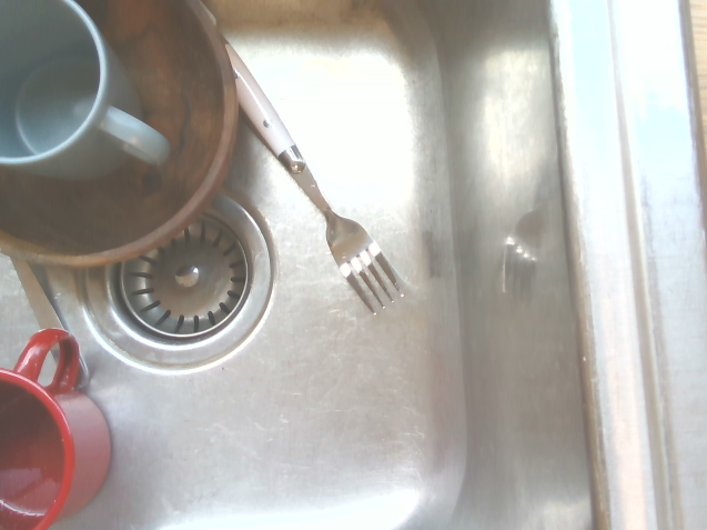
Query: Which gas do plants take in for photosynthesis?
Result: Carbon dioxide
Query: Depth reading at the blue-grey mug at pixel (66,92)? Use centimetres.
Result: From the lens, the blue-grey mug at pixel (66,92) is about 39.6 cm away.
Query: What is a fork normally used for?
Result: Picking up and eating food
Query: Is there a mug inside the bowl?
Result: Yes, a mug is sitting in the bowl.
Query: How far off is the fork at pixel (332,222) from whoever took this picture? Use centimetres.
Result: The fork at pixel (332,222) sits 41.2 cm from the camera.
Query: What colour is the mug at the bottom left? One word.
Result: Red
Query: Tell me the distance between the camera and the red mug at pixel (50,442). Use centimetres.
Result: Seen from the camera, the red mug at pixel (50,442) lies at a depth of 40.3 cm.
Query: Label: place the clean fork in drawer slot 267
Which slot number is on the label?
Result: The label says slot 267.
